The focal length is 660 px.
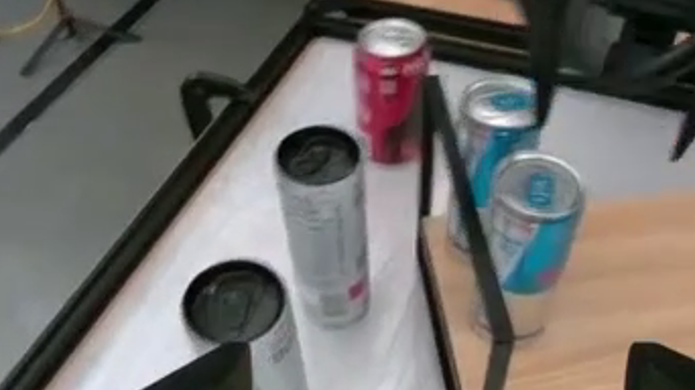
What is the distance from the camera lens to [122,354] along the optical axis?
506mm

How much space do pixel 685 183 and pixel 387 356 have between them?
0.334m

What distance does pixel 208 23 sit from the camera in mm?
2516

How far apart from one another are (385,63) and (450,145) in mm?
180

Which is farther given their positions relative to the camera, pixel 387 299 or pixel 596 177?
pixel 596 177

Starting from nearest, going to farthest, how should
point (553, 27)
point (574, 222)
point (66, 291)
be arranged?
point (553, 27)
point (574, 222)
point (66, 291)

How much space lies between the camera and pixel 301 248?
448 millimetres

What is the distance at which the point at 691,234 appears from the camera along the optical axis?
0.498 m

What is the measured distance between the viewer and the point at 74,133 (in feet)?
6.947

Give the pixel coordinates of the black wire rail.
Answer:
[474, 244]

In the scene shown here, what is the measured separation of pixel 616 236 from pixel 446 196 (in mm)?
160

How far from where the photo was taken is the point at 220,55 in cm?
237.7

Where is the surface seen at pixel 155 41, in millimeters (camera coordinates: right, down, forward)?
(-689, -548, 2453)

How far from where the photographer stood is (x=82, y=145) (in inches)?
81.73

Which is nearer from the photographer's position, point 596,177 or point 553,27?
point 553,27

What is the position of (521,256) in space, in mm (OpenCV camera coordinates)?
(100, 36, 372)

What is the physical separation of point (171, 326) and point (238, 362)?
0.451 meters

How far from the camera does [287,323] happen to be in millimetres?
343
